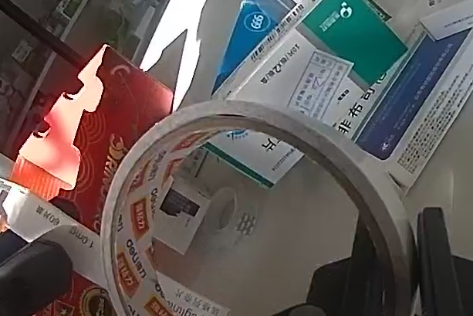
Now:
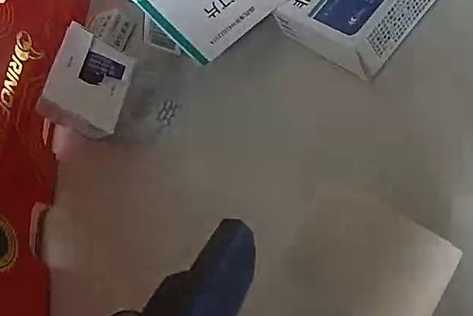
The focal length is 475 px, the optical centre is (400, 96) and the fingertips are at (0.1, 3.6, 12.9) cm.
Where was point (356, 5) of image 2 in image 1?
[387, 131]
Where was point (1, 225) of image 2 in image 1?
[107, 297]
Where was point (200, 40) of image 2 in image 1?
[262, 168]
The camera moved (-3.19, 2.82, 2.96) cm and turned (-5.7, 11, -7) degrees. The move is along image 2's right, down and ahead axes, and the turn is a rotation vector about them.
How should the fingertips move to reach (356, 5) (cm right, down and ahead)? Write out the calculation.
In image 1: (387, 131)
Lens distortion: small
Corrected for the turn = (387, 131) rotated by (5.7, -11, 7) degrees = (293, 76)
Parallax in y = 76 − 5 = 71 px
Pixels from centre = 76 − 96 = -20 px
Depth = (focal length × move down − pixels from centre × move ahead) ÷ parallax = (475 × 2.82 − (-20) × 2.96) ÷ 71 = (1339.5 − (-59.2)) ÷ 71 = 1398.7 ÷ 71 = 19.7 cm
Right of the camera = (x − centre x) × depth ÷ focal length = (356 − 400) × 19.7 ÷ 475 = -1.8 cm
Down from the camera = (y − centre y) × depth ÷ focal length = (5 − 96) × 19.7 ÷ 475 = -3.8 cm
From the fingertips = (right, down, depth) − fingertips = (-1.8, -3.8, 19.7) − (0.1, 3.6, 12.9) = (-1.9, -7.4, 6.8) cm
Is that point where the fingertips would close? no
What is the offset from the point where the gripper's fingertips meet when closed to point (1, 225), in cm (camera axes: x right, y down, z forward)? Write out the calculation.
In image 1: (107, 297)
Lens distortion: too large to triangulate
Depth ≈ 19.3 cm
Right of the camera ≈ -23.0 cm
Down from the camera ≈ 7.5 cm
From the fingertips = (right, down, depth) − fingertips = (-23.0, 7.5, 19.3) − (0.1, 3.6, 12.9) = (-23.1, 3.9, 6.4) cm
Is that point where the fingertips would close? no
